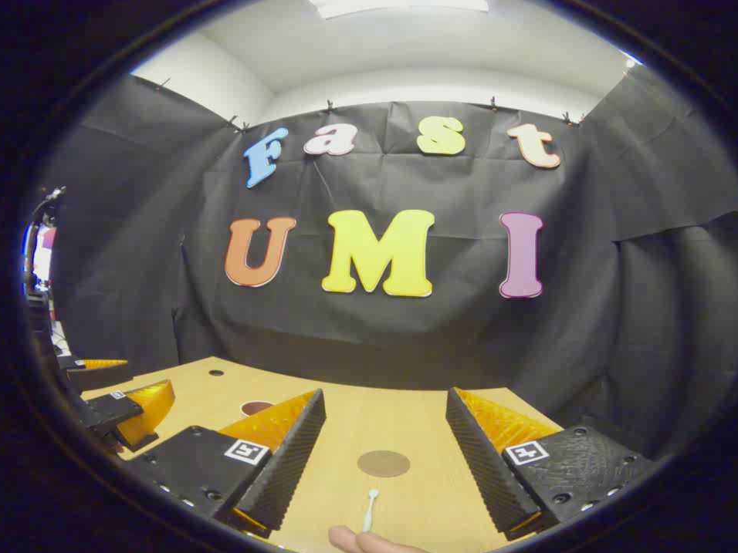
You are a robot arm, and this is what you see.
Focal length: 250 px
From the viewpoint of this photo, the coaster at x=384, y=463 is 13.4 inches away.
The distance of the surface at x=233, y=192 from the coaster at x=384, y=463 is about 50.3 inches.
The surface at x=354, y=197 sits 34.2 inches from the camera.
In this photo, of the surface at x=442, y=351 and the surface at x=211, y=180, the one closer to the camera is the surface at x=442, y=351.
From where the picture was taken, the surface at x=211, y=289 is about 36.5 inches away.
The vector from the surface at x=211, y=289 to the surface at x=354, y=197 has a length of 29.4 inches.
The depth at the surface at x=213, y=311 is 35.7 inches.
